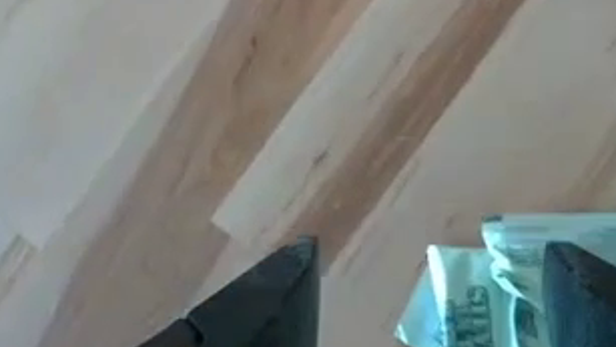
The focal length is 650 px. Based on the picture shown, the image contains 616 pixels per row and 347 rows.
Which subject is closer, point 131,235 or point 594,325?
point 594,325

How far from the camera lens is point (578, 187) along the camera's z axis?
20.6 centimetres

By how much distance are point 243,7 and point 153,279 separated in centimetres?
10.2

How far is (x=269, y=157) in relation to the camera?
0.231 meters

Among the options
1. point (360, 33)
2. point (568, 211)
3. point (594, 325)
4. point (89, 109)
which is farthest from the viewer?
point (89, 109)

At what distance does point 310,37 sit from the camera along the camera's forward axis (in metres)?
0.231

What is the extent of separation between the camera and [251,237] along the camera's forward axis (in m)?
0.230

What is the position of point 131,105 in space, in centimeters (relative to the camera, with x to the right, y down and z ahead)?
(-6.3, -2.5, 24.4)

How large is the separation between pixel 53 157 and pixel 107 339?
69mm

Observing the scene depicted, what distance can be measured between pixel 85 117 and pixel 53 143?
0.015 m

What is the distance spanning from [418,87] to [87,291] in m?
0.138

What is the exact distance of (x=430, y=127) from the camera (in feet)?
0.719

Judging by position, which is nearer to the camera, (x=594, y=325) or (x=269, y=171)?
(x=594, y=325)

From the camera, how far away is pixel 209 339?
2.84 inches

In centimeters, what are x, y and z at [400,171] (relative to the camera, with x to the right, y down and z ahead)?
(3.2, -0.1, 22.0)

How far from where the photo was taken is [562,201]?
20.7 cm

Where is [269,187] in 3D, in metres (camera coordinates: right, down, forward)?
(-0.013, 0.005, 0.230)

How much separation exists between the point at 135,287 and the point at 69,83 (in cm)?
7.9

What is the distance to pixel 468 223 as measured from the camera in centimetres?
21.4

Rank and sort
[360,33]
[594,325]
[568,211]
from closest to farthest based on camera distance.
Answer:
[594,325] → [568,211] → [360,33]

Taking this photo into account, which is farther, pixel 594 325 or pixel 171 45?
pixel 171 45

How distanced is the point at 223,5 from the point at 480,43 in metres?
0.093

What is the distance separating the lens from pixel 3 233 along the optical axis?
251mm
